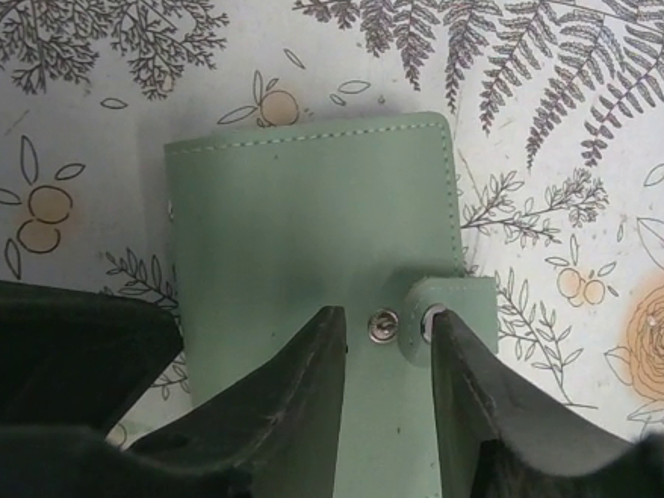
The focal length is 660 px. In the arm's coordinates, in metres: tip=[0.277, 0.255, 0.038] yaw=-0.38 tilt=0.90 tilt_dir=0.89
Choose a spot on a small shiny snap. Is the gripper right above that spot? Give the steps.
Small shiny snap: pixel (381, 327)
Going straight down, the gripper lands at: (363, 316)
Gap right in the image ≈ 0.005 m
Gap up in the image ≈ -0.004 m
Image right, in the arm's axes = (cos(yaw), sin(yaw)) = (cos(-0.38), sin(-0.38)) = (0.929, -0.371)
Image up, in the arm's axes = (-sin(yaw), cos(yaw)) = (0.371, 0.929)
Move = gap right * image right + gap up * image up = 0.005 * (0.929, -0.371) + (-0.004) * (0.371, 0.929) = (0.003, -0.006) m
New position = tip + move = (0.277, 0.255) + (0.003, -0.006) = (0.280, 0.249) m
Distance to move = sqrt(0.003^2 + (-0.006)^2) = 0.007 m
Lined up (within 0.02 m)? 0.007 < 0.02, so yes
